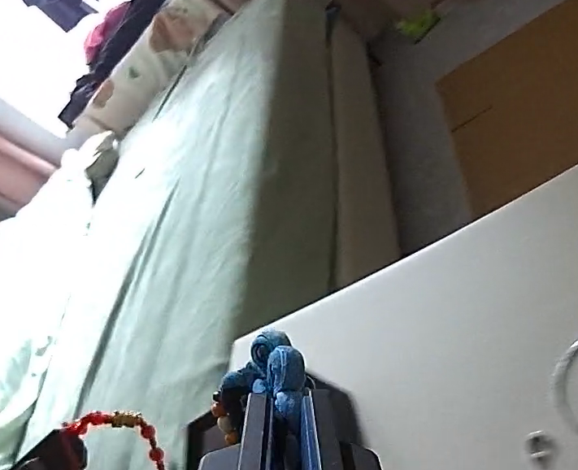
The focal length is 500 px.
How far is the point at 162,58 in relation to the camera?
67.69 inches

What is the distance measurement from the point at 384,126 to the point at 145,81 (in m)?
0.956

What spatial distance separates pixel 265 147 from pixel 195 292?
0.826 ft

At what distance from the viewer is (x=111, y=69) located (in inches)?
72.61

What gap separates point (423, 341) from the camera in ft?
0.957

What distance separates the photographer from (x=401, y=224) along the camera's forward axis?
1067 millimetres

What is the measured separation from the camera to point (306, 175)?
2.476 feet

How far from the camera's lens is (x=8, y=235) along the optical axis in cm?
143.3

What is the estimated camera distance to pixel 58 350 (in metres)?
0.975

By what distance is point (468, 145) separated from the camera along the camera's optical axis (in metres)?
1.035

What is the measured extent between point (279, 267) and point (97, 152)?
1.319m

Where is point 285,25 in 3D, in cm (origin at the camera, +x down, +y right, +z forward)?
(-47.4, -0.6, 106.8)

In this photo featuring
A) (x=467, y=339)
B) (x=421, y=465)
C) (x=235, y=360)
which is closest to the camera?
(x=421, y=465)

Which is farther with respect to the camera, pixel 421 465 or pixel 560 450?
pixel 421 465

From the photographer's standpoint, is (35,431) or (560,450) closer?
(560,450)

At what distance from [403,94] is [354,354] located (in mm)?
1167

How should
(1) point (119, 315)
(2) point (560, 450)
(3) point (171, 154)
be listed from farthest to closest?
(3) point (171, 154) > (1) point (119, 315) > (2) point (560, 450)

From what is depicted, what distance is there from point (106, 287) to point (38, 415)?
30.1 centimetres

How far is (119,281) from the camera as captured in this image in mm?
856

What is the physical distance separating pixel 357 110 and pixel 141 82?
3.455 feet

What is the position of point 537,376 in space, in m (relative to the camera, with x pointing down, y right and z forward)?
(0.068, 0.124, 0.221)

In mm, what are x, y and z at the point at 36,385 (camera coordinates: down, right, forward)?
(325, -560, 979)
